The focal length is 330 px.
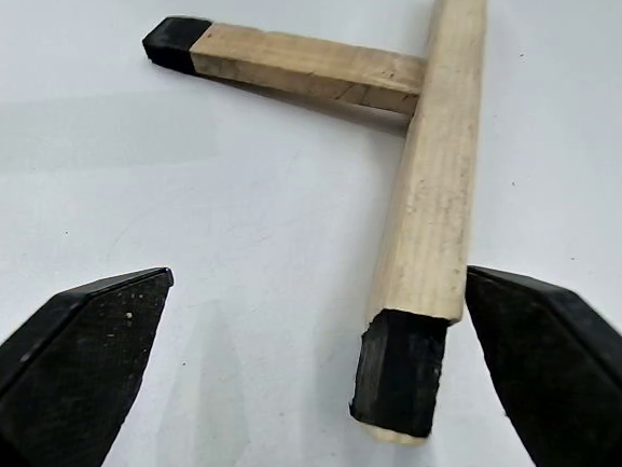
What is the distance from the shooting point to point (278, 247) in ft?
0.441

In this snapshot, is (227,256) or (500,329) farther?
(227,256)

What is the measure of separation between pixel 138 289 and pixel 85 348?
2.0 cm

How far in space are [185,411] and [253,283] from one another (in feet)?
0.159

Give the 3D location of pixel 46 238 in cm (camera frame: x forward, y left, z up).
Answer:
(13.2, 10.5, -0.2)

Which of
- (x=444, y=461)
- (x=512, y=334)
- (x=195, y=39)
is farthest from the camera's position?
(x=195, y=39)

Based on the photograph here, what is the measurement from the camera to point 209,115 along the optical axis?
0.164 meters

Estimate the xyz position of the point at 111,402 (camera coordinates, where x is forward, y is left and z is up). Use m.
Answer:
(0.069, 0.043, -0.037)

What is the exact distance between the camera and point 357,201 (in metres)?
0.147

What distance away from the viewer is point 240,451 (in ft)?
0.327

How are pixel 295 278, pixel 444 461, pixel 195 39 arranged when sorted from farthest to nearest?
pixel 195 39, pixel 295 278, pixel 444 461

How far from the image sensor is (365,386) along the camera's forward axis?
0.275 feet

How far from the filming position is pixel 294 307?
0.121m

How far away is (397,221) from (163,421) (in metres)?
0.097

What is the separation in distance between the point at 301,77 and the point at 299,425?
0.145 meters

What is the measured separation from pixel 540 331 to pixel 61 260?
15.6 centimetres

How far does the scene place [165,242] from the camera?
0.133 m

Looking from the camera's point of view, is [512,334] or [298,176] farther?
[298,176]

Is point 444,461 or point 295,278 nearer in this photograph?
point 444,461

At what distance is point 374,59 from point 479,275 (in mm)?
119

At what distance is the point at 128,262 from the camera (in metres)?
0.128

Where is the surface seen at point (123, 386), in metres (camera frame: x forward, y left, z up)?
(0.074, 0.043, -0.035)

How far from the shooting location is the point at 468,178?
10.6 centimetres
